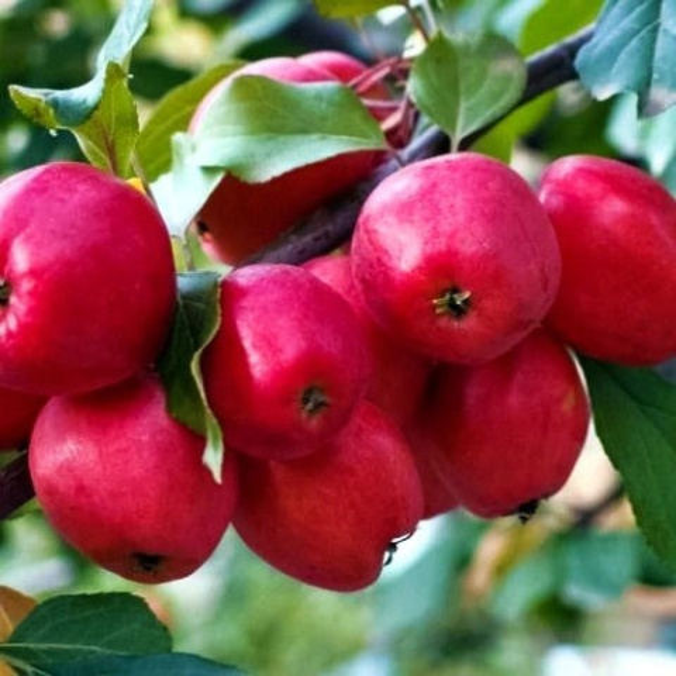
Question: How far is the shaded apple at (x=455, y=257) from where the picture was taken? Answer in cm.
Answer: 48.5 cm

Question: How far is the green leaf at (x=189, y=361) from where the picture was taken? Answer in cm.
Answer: 48.0 cm

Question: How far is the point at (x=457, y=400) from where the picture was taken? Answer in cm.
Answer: 52.8 cm

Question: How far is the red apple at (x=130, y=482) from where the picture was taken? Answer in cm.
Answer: 47.9 cm

